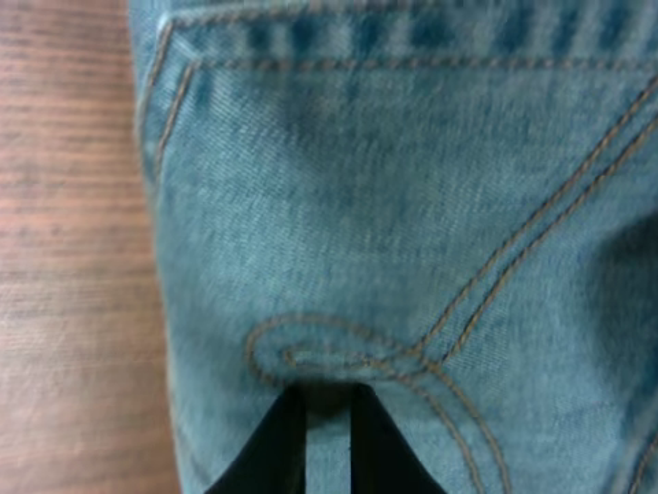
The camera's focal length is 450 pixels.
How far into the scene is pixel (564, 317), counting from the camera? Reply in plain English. Looks like 13.6 centimeters.
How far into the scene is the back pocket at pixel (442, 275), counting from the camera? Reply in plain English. Looks like 12.4 centimeters.
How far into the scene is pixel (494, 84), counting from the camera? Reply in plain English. Looks like 11.3 centimeters.
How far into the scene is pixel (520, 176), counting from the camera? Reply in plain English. Looks like 12.1 centimeters.
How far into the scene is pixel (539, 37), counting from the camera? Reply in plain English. Looks like 11.2 centimeters.
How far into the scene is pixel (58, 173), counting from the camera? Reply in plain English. Looks like 10.3 centimeters.
